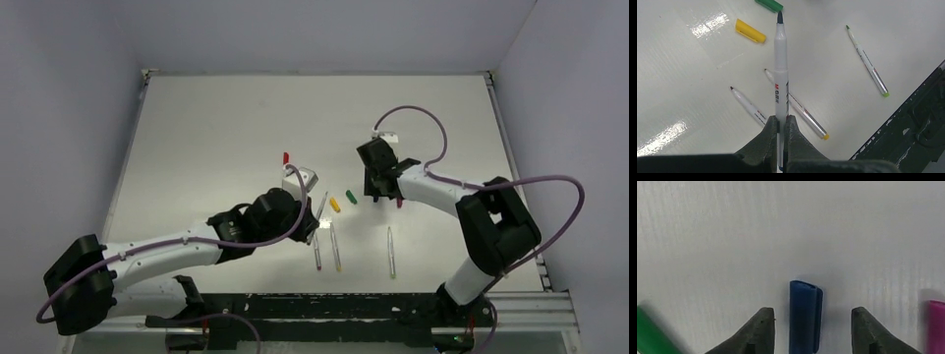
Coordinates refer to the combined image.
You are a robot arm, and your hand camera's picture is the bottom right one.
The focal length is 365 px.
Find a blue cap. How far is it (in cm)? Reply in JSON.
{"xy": [803, 324], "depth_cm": 16.0}
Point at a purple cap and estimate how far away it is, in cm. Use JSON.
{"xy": [940, 332], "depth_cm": 16.3}
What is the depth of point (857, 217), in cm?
15.4
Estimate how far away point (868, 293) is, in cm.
16.4
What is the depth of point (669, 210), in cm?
14.9
